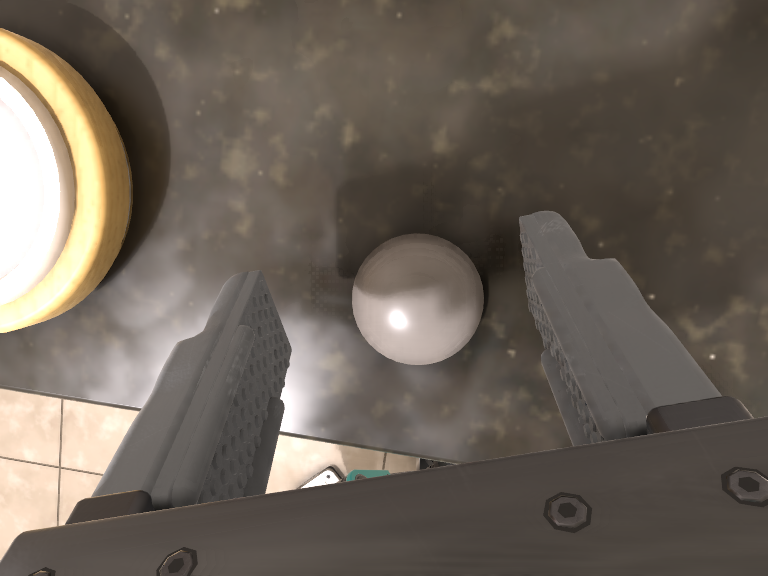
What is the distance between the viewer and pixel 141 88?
191mm

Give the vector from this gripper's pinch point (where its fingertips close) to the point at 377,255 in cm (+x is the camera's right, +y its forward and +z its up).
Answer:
(-0.6, 3.2, 1.1)

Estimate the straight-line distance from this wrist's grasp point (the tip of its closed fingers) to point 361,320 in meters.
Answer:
0.037

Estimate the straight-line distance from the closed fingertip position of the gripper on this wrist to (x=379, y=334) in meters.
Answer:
0.034

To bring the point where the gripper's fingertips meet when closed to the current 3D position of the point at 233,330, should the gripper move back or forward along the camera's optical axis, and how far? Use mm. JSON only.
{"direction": "back", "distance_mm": 28}

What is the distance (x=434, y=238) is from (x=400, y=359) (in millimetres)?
42

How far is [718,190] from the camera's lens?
180 mm

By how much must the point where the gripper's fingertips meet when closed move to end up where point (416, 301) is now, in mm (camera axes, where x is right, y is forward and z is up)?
(7, 23, -4)

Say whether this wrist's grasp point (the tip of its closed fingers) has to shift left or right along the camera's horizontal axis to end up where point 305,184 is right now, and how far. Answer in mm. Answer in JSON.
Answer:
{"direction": "left", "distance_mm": 31}

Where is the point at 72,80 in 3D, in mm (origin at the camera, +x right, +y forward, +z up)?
(-96, 173, 64)

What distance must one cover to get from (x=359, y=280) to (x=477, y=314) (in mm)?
41

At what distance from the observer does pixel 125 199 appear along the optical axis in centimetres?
18.4

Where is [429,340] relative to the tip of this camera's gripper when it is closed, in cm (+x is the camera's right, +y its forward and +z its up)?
(1.1, 2.6, -1.7)

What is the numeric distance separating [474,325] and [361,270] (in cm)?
4.2

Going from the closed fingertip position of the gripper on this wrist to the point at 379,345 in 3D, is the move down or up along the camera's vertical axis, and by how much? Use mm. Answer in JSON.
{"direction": "down", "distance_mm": 19}

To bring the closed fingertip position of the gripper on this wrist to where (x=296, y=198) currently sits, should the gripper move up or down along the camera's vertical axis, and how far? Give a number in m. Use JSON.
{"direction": "up", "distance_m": 0.031}

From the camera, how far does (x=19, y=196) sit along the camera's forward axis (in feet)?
0.563

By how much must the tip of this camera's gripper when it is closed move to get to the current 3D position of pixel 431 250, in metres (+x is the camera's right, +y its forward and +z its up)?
(0.012, 0.027, 0.012)

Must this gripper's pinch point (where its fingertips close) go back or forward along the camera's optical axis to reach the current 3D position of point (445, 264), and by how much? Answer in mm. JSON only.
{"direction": "forward", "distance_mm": 25}

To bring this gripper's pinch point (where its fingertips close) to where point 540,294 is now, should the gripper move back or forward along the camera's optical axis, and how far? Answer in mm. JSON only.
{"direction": "back", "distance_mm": 40}
